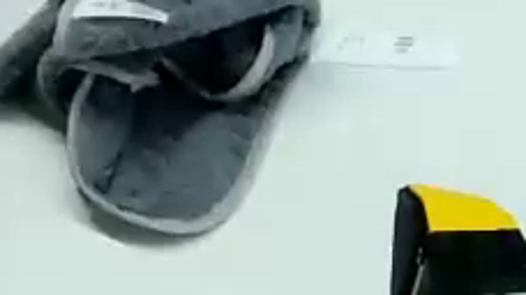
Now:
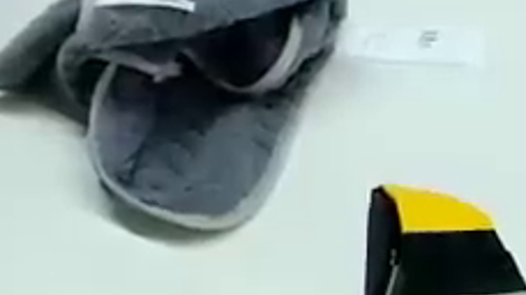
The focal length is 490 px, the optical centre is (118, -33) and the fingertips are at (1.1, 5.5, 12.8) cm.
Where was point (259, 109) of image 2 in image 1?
[234, 116]
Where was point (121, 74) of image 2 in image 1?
[98, 84]
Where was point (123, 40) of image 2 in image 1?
[100, 51]
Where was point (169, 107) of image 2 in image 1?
[146, 115]
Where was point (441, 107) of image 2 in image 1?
[416, 110]
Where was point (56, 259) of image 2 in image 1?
[35, 263]
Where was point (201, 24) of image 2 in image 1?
[176, 34]
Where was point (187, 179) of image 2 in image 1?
[163, 185]
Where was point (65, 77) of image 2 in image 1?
[45, 87]
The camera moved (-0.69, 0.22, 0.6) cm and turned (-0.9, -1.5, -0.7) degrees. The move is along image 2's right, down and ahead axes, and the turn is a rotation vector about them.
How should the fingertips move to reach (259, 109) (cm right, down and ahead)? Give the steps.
Same point in image 1: (234, 116)
Lens distortion: too large to triangulate
Depth by eye ~ 26.9 cm
Right of the camera ~ 8.2 cm
Down from the camera ~ 8.3 cm
Offset = (right, down, depth) - fingertips = (8.2, 8.3, 26.9) - (1.1, 5.5, 12.8) = (7.1, 2.8, 14.1) cm
Is that point where the fingertips would close? no
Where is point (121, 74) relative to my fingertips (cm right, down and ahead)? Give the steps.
Same point in image 1: (98, 84)
Lens distortion: small
With the camera's turn undone = (98, 84) rotated by (0.9, 1.5, 0.7) degrees = (110, 76)
Shift in x = 110 - 121 = -11 px
Pixels from centre = 110 - 118 = -8 px
Depth = (focal length * move right - pixels from centre * move ahead) / shift = (490 * (-0.69) - (-8) * 0.6) / (-11) = (-338.1 - (-4.8)) / (-11) = -333.3 / (-11) = 30.3 cm
Right of the camera = (x - centre x) * depth / focal length = (121 - 118) * 30.3 / 490 = 0.2 cm
Down from the camera = (y - centre y) * depth / focal length = (74 - (-33)) * 30.3 / 490 = 6.6 cm
Offset = (right, down, depth) - fingertips = (0.2, 6.6, 30.3) - (1.1, 5.5, 12.8) = (-0.9, 1.1, 17.5) cm
Is that point where the fingertips would close? no
